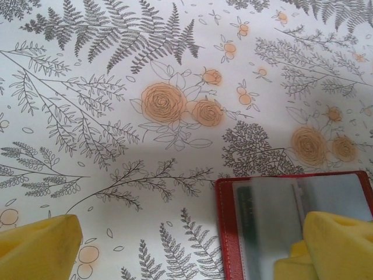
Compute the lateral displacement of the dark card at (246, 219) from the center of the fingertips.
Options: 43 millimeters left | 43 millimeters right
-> 43 millimeters right
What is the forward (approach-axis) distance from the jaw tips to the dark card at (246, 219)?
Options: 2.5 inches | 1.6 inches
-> 2.5 inches
